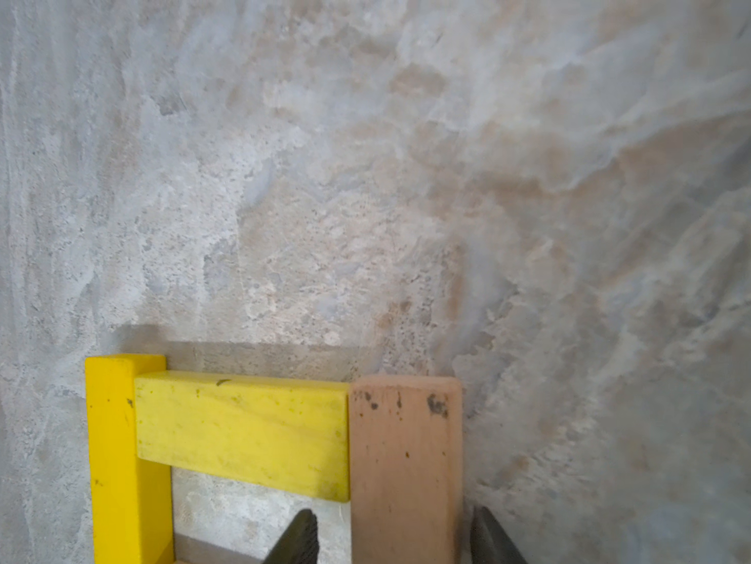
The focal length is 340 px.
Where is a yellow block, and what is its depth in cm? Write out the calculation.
Position in the image: (128, 482)
Endpoints: (91, 482), (170, 479)
Span in pixels = sqrt((170 - 91)^2 + (482 - 479)^2) = 79 px
Real span: about 3.0 cm
Distance from the camera = focal length * real span / span in pixels = 340 * 3.0 / 79 = 12.9 cm
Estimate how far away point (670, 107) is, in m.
0.077
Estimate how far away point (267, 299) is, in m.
0.121
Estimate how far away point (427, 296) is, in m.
0.099
